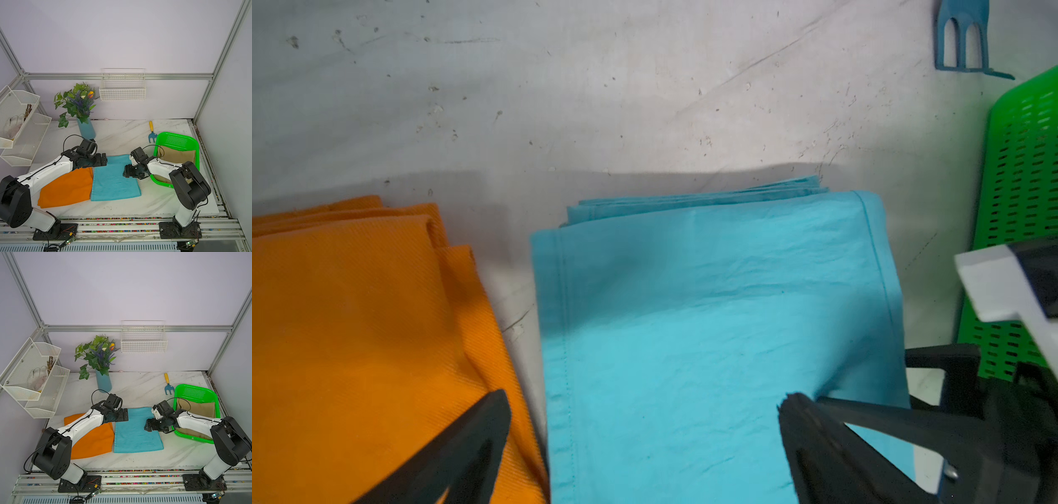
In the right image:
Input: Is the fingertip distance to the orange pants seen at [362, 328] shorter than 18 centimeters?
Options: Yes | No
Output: Yes
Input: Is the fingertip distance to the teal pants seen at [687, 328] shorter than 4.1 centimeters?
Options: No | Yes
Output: No
